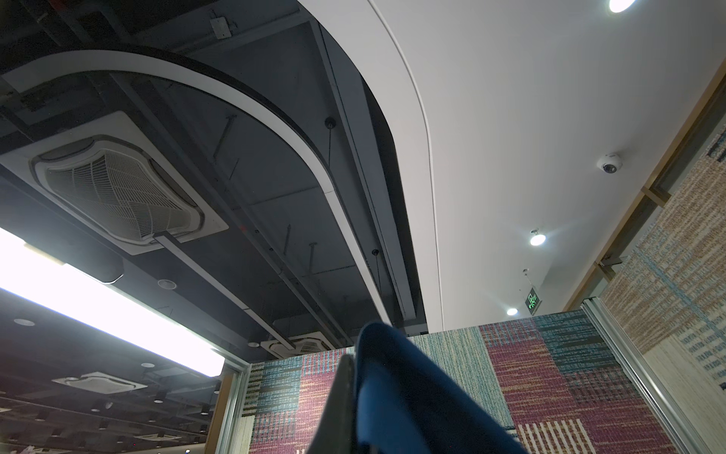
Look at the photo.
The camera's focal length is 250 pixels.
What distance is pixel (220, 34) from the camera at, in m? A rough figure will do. It's 1.54 meters away.
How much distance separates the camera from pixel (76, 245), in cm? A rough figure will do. Maybe 36 centimeters.
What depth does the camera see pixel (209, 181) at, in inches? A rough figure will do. Pixel (209, 181) sits about 80 inches away.
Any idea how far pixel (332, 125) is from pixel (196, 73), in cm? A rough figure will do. ~125 centimeters
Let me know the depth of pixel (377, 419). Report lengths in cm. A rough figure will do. It's about 7 centimeters away.
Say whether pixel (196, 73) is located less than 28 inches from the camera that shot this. no
